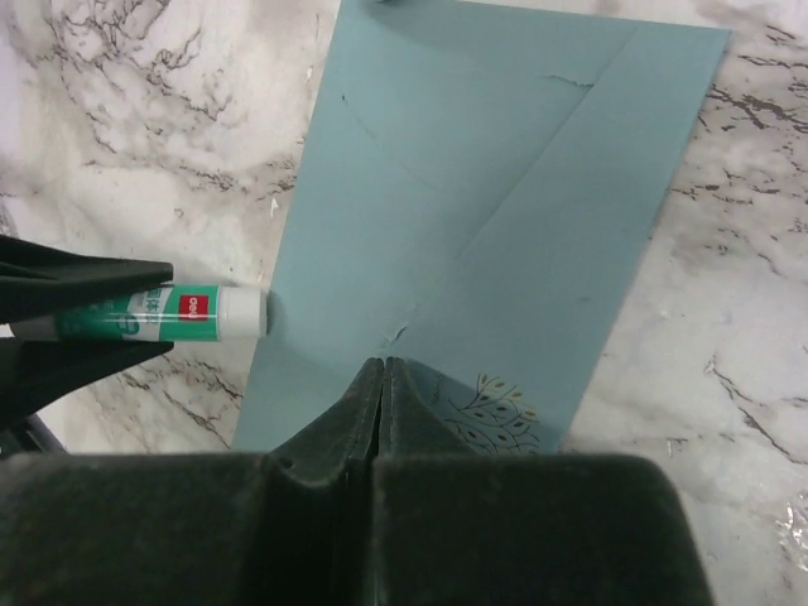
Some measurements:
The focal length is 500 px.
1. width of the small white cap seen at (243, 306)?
16 mm
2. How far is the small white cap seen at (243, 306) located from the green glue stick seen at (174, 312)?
21 mm
